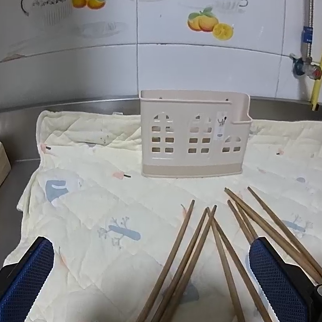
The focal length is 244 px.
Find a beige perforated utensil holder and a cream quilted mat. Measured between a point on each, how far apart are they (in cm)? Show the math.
Beige perforated utensil holder: at (195, 135), depth ≈ 39.0 cm
Cream quilted mat: at (90, 216), depth ≈ 34.6 cm
Gap across the image ≈ 20.4 cm
Depth gap = 39.0 - 34.6 = 4.4 cm
Straight-line distance = sqrt(gap across the image^2 + depth gap^2) = sqrt(20.4^2 + 4.4^2) = 20.9 cm
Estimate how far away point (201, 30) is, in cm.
42.4
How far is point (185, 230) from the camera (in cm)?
32.8
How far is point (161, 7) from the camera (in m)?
0.392
